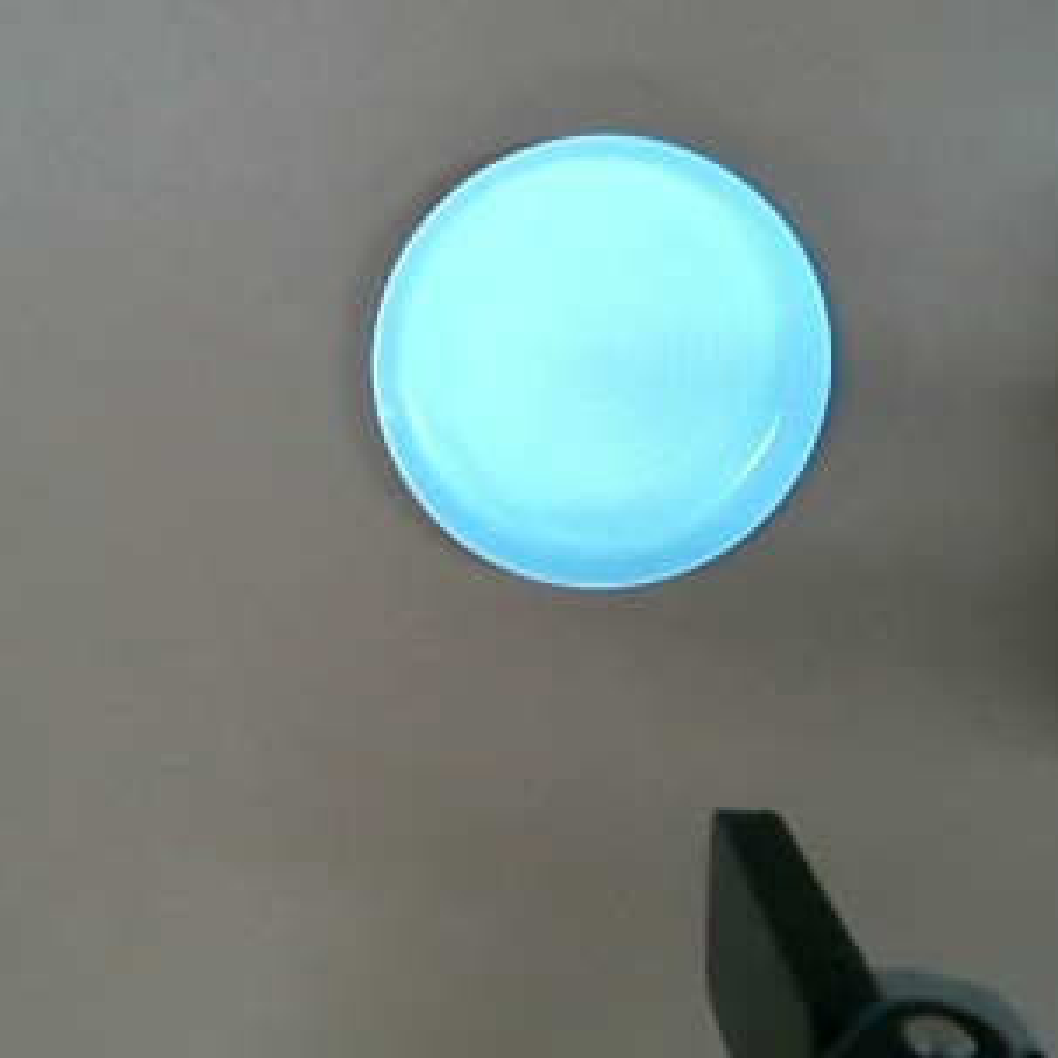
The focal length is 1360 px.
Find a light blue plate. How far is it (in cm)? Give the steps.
Pixel: (605, 350)
Edge pixels: (375, 363), (829, 363)
Size in pixels = 829 - 375 = 454 px
Real size ≈ 18.5 cm
Depth = focal length * real size / size in pixels = 1360 * 18.5 / 454 = 55.4 cm
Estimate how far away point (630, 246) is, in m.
0.557
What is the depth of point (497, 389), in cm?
56.7
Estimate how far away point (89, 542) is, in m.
0.590
